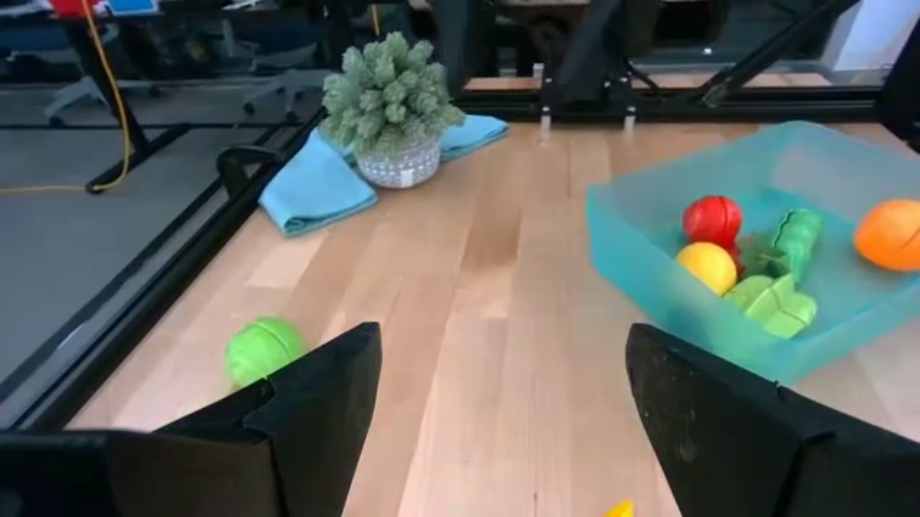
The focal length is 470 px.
Which side of the photo is the blue cloth near (318,193) on, right or left?
Answer: left
If a vertical line through the gripper splits the frame and I delete the piece lacking the small orange toy fruit near (886,239), is it the left or right piece that gets deleted?
Answer: left
